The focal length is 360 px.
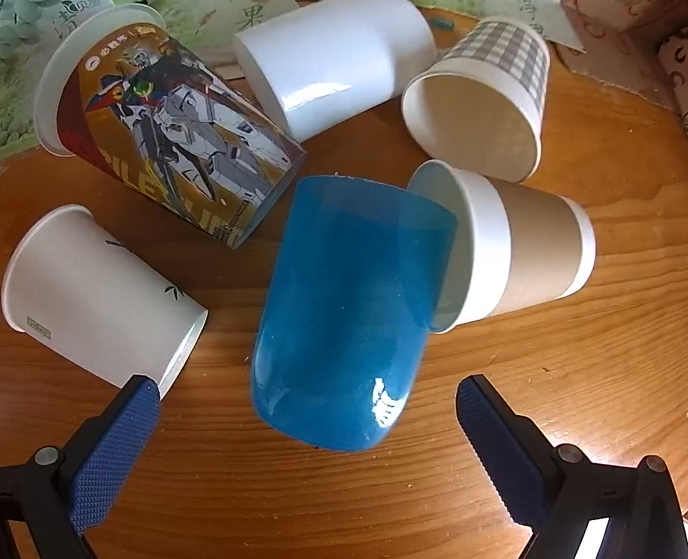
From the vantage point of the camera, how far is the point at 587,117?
0.203 m

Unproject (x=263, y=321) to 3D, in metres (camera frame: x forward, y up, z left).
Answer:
(0.140, -0.017, 0.032)

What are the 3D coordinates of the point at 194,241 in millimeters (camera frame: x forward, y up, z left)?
(179, 21, 80)

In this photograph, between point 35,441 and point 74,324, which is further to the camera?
point 35,441

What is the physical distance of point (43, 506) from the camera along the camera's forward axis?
4.1cm

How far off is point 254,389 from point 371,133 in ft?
0.479

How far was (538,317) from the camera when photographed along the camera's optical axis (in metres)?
0.193

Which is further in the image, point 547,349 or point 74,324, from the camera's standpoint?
point 547,349

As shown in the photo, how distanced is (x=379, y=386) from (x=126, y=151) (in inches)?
5.33

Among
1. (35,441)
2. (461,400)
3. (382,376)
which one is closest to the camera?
(461,400)

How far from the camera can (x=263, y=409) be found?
13.4cm

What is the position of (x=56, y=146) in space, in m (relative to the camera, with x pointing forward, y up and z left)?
(0.122, 0.065, 0.137)

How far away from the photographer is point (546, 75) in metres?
0.148

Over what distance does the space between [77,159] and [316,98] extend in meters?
0.163

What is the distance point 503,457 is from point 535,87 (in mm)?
154

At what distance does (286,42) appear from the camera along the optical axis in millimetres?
129

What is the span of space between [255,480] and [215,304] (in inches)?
4.08

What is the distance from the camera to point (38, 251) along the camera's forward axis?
0.353 feet

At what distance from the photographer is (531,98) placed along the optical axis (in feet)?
0.424

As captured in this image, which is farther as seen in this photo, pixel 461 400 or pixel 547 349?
pixel 547 349

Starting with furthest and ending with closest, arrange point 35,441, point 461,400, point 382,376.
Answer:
point 35,441 → point 382,376 → point 461,400

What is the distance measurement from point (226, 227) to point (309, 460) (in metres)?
0.132

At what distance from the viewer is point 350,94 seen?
0.489 ft
